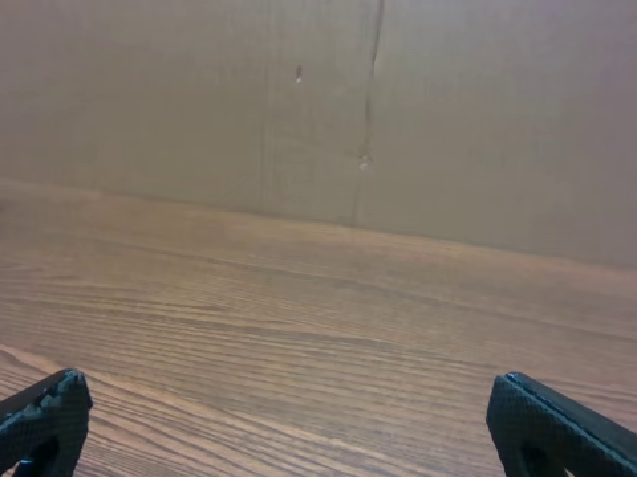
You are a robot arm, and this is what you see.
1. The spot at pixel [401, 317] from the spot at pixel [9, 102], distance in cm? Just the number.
73.7
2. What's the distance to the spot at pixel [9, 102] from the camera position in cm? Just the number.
69.9
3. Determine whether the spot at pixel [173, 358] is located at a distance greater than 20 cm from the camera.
Yes
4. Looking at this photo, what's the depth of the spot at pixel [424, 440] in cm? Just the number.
30.9
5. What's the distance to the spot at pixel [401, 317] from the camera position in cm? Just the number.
44.5
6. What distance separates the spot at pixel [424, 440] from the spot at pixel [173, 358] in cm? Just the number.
21.1
